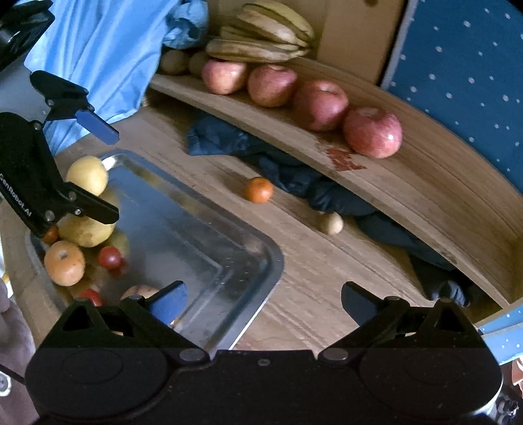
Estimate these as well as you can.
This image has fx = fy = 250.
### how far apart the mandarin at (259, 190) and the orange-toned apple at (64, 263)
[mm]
roughly 224 mm

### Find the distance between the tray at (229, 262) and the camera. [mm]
roughly 241 mm

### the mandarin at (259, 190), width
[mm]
roughly 31 mm

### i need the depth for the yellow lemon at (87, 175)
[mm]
roughly 230 mm

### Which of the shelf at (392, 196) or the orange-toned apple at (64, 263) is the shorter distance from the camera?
the orange-toned apple

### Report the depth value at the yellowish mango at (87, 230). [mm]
roughly 196 mm

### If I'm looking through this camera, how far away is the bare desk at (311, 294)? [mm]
roughly 230 mm

